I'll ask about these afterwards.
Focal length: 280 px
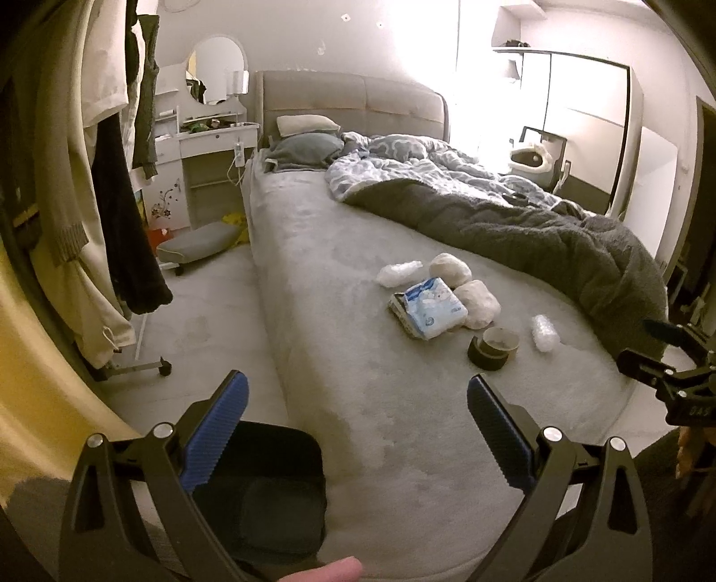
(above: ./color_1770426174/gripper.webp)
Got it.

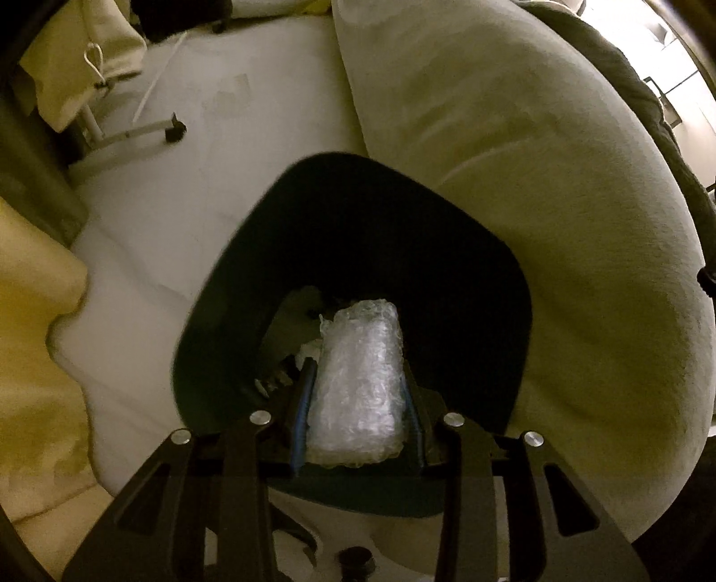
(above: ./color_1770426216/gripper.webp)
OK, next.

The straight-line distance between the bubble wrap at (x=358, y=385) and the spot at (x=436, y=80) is 326 mm.
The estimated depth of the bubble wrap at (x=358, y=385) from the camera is 94 mm.
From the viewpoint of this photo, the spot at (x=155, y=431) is 314 mm away.
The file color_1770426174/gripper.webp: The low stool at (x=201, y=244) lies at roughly 1224 mm from the camera.
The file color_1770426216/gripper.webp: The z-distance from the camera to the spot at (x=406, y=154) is 309 mm.
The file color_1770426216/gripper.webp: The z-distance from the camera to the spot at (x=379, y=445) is 77 mm.
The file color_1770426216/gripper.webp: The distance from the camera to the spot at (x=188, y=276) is 384 mm.
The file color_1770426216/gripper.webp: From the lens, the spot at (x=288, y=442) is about 68 mm away.
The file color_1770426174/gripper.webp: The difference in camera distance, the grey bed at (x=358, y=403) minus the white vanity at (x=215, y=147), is -1017 mm.
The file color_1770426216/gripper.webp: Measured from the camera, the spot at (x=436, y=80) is 234 mm away.
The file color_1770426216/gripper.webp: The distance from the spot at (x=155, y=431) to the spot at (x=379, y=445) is 442 mm.
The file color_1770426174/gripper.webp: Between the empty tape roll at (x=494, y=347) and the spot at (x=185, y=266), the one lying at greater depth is the spot at (x=185, y=266).
